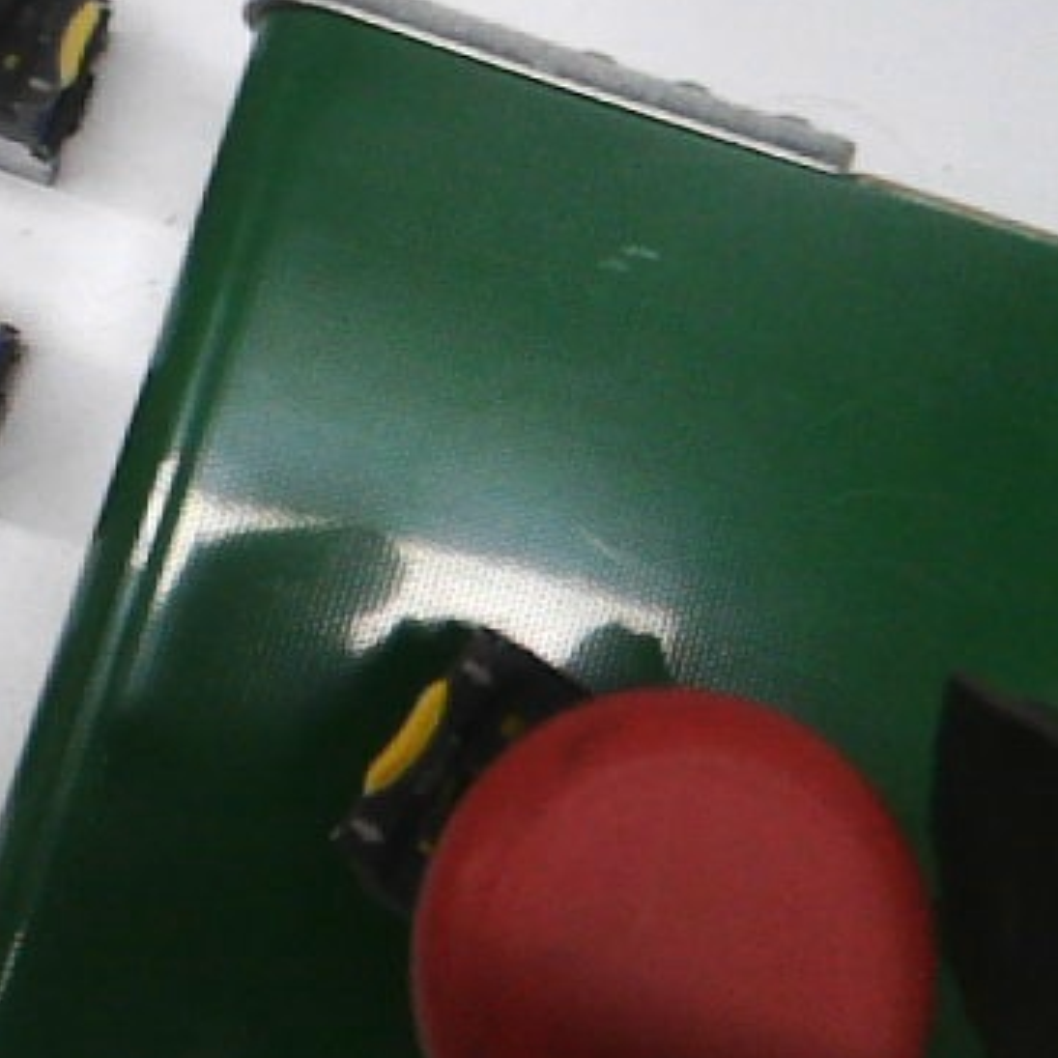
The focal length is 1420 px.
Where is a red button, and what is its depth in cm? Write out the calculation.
Pixel: (676, 960)
Opposite edges: (415, 962), (934, 962)
Size in the image = 934 - 415 = 519 px
Real size ≈ 3.8 cm
Depth = focal length * real size / size in the image = 1420 * 3.8 / 519 = 10.4 cm
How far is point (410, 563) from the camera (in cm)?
17.6
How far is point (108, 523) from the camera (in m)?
0.18
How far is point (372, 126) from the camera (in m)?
0.18
